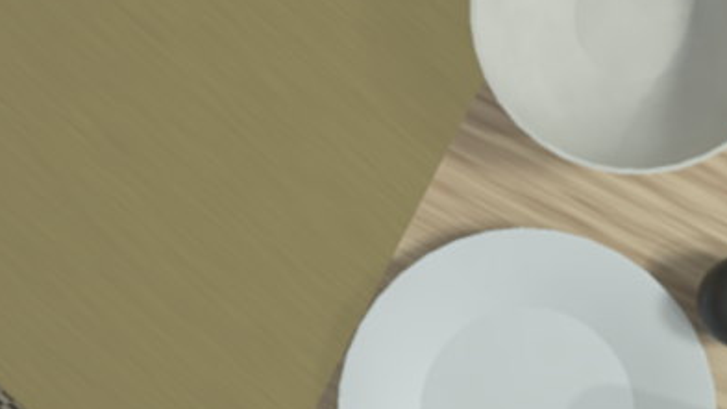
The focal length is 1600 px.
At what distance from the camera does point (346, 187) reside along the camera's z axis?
989 millimetres

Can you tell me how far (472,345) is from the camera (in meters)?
0.975

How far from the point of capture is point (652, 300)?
0.943 m

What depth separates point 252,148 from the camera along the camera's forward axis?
0.998m

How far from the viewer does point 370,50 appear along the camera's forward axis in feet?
3.227

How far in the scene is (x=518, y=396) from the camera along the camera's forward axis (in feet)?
3.186

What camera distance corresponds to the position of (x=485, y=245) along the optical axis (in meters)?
0.958

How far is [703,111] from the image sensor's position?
927 mm

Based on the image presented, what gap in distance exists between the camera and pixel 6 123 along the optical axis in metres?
1.025
